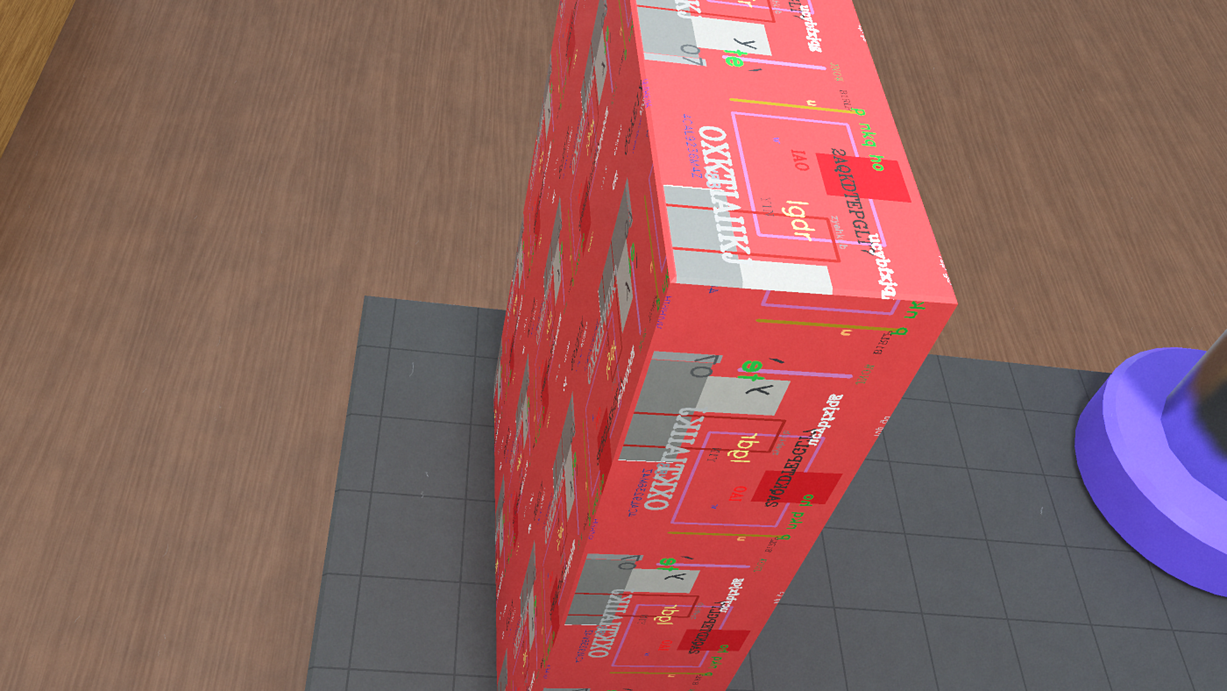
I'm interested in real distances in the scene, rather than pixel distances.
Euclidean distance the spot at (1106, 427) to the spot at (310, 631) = 1.1 m
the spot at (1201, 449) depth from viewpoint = 0.5 m
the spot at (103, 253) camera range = 1.7 m
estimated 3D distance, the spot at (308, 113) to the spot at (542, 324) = 1.8 m
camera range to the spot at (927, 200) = 2.2 m
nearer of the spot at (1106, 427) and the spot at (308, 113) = the spot at (1106, 427)
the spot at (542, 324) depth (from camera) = 0.4 m
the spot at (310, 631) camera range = 1.4 m
